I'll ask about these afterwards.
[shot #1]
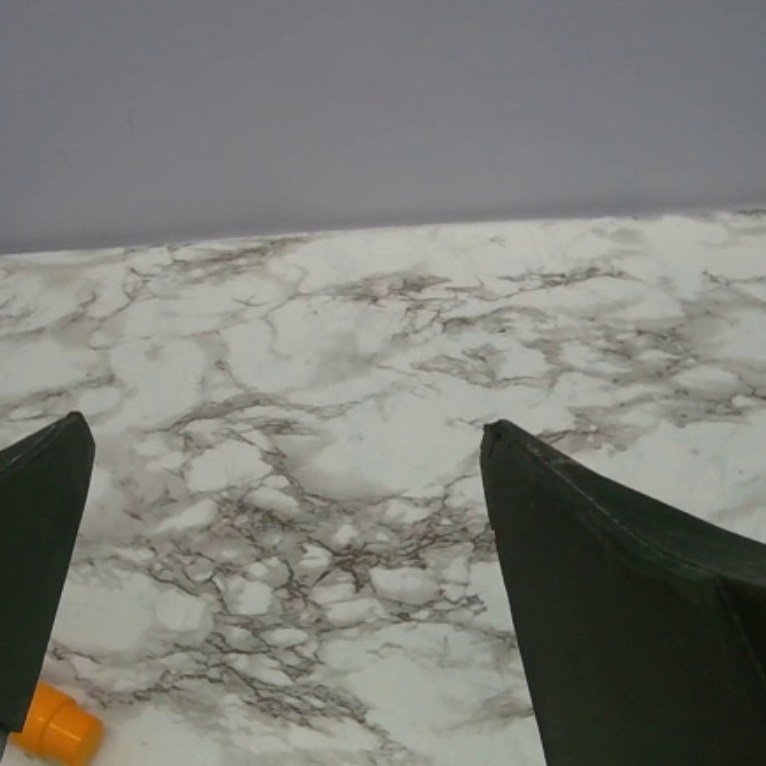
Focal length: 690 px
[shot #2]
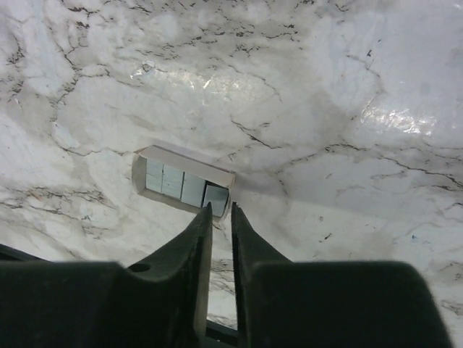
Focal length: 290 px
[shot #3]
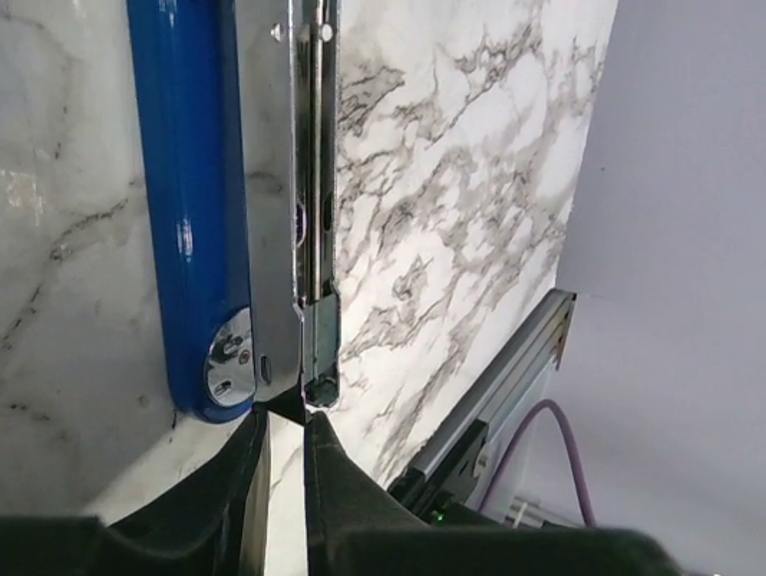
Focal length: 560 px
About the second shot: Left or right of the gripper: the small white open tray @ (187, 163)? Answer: Left.
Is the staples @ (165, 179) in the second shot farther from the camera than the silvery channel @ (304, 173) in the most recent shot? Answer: Yep.
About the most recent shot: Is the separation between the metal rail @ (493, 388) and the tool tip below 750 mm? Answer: Yep.
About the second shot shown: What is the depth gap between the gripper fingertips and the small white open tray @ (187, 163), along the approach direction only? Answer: 29 mm.
